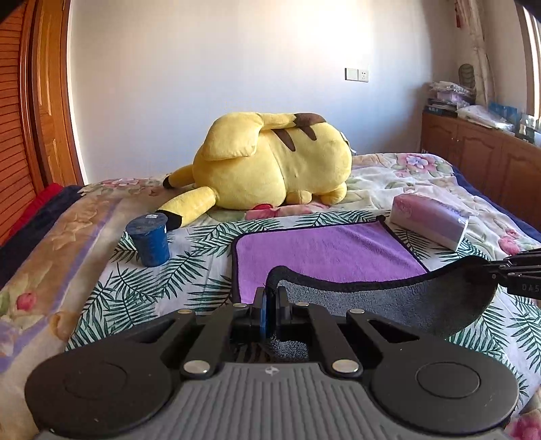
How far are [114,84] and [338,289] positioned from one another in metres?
1.723

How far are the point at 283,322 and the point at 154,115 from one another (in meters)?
1.614

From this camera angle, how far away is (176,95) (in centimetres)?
127.5

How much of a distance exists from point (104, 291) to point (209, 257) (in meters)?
0.174

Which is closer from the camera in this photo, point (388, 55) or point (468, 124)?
point (468, 124)

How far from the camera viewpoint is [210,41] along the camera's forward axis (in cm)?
113.7

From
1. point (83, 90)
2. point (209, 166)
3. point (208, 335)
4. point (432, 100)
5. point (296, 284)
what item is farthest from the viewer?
point (432, 100)

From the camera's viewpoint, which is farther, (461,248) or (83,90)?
(83,90)

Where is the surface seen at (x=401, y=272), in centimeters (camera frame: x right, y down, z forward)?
(18.5, 5.5, 32.8)

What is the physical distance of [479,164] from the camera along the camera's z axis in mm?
1082

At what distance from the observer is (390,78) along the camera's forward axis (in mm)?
1363

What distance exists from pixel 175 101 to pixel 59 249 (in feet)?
4.108

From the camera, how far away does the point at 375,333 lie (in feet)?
0.242

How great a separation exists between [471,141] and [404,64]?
2.378 ft

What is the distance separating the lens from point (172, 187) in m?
0.685

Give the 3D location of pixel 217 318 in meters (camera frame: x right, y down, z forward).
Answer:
(-0.021, 0.031, 0.089)

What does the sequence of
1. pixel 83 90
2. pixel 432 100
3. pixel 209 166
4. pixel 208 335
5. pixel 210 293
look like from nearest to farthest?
pixel 208 335 < pixel 210 293 < pixel 209 166 < pixel 83 90 < pixel 432 100

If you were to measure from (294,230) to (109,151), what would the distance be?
155.6cm

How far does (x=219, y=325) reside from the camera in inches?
3.29

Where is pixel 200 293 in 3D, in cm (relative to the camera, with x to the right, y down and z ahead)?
(-9.4, 7.7, 31.3)

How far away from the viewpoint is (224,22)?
1.082 m

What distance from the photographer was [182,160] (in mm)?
1496

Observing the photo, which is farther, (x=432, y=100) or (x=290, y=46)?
(x=432, y=100)
